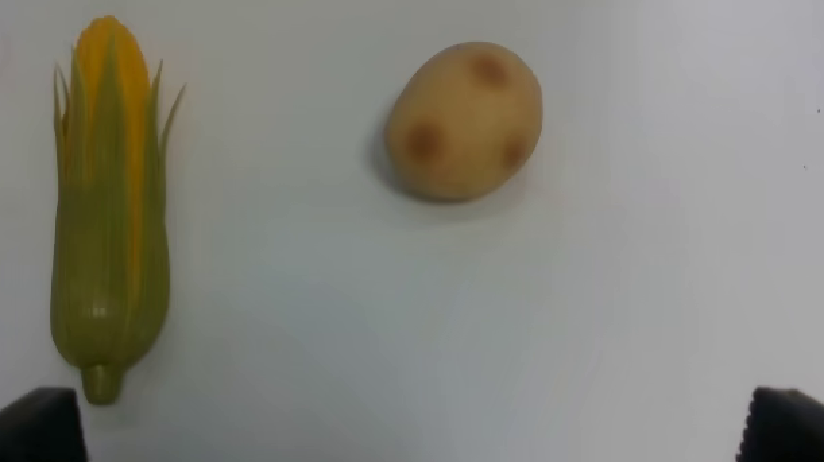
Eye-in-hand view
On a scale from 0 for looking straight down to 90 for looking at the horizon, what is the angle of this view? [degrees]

Roughly 26°

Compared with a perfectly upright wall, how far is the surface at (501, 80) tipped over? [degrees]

Roughly 67°

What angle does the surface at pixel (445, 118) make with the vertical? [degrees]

Roughly 67°

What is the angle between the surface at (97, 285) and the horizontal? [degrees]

Roughly 19°

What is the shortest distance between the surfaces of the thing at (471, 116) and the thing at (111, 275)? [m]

Roughly 0.105 m

